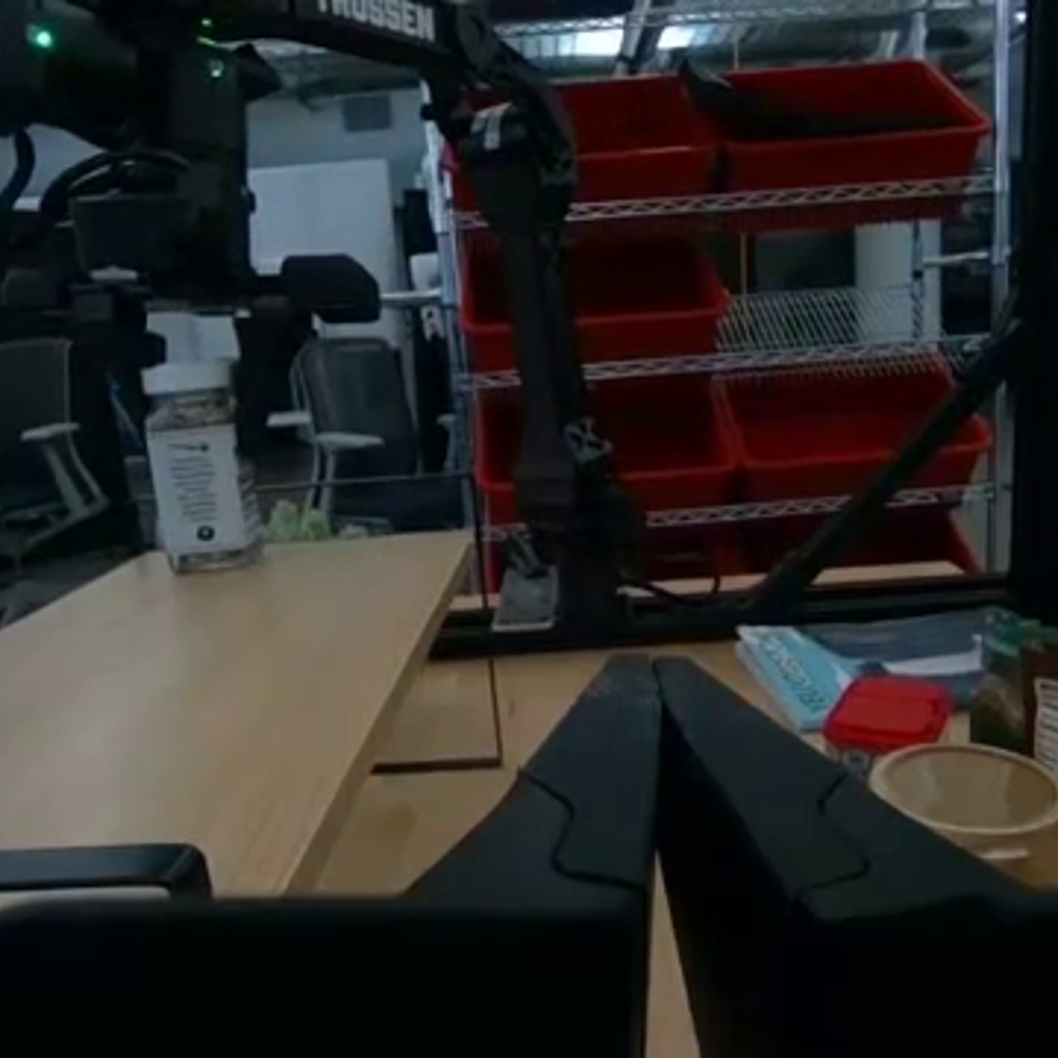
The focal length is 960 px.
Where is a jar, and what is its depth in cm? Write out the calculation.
Location: (201, 474)
Edge pixels: (150, 473), (243, 460)
Size in pixels = √((243 − 150)² + (473 − 460)²) = 94 px
True size ≈ 4.7 cm
Depth = focal length × true size / size in pixels = 960 × 4.7 / 94 = 48.0 cm
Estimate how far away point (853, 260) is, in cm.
218.6
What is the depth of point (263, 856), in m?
0.22
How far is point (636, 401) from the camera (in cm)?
216.1
